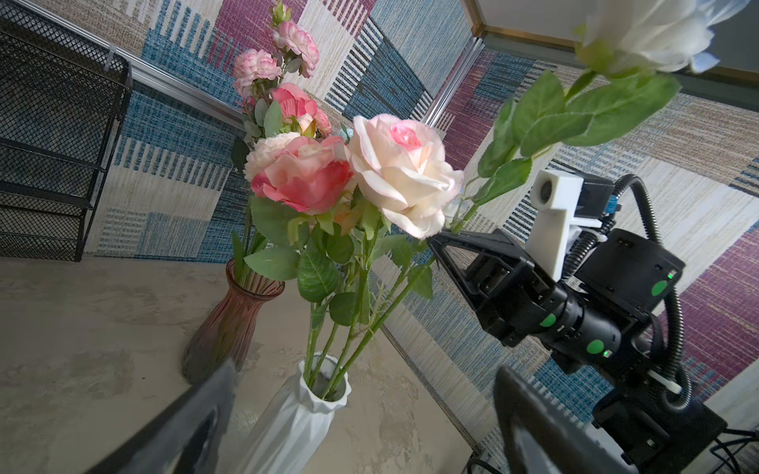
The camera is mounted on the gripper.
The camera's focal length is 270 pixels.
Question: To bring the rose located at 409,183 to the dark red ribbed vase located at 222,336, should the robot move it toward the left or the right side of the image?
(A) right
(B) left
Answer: B

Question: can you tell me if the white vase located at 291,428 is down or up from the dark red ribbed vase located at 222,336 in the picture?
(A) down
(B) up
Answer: A

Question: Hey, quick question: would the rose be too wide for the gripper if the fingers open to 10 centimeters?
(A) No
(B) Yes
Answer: A

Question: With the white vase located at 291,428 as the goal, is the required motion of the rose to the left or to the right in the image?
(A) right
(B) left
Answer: B

